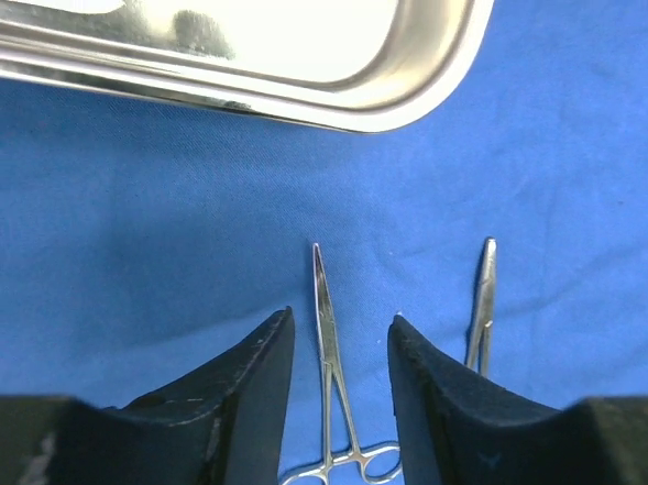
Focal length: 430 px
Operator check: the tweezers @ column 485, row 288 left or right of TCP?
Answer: right
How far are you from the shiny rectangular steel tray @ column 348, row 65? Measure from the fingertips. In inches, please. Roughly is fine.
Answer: 3 in
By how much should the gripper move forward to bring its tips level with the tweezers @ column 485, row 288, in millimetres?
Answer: 35 mm
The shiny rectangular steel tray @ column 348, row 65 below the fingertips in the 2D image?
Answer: no
